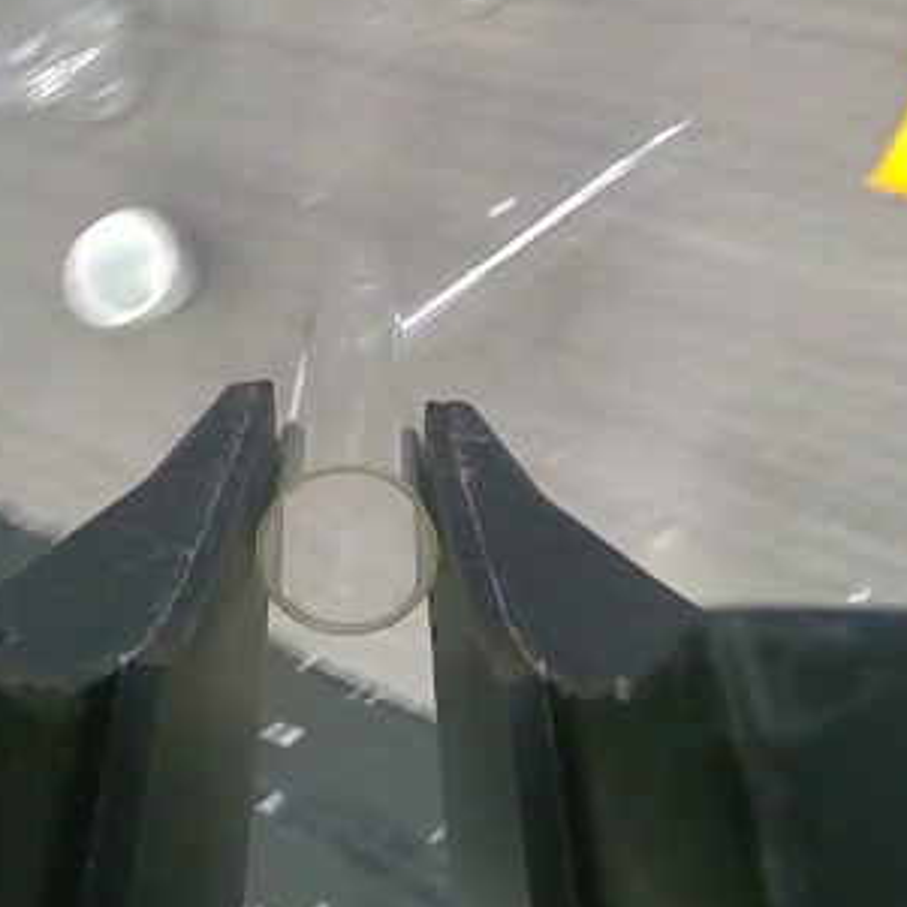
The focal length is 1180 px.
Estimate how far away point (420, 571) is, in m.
0.118
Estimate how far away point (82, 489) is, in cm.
51.2
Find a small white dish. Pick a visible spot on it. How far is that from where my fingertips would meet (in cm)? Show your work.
Where the fingertips would meet: at (347, 431), depth: about 14.9 cm
Small white dish: at (128, 266), depth: about 48.6 cm
Forward = object depth - fingertip depth = 48.6 - 14.9 = 33.7 cm
Right of the fingertips: about -9.6 cm
Down from the fingertips: about -2.7 cm
Total distance = sqrt(forward^2 + right^2 + down^2) = sqrt(33.7^2 + (-9.6)^2 + (-2.7)^2) = 35.1 cm
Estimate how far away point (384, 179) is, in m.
0.473
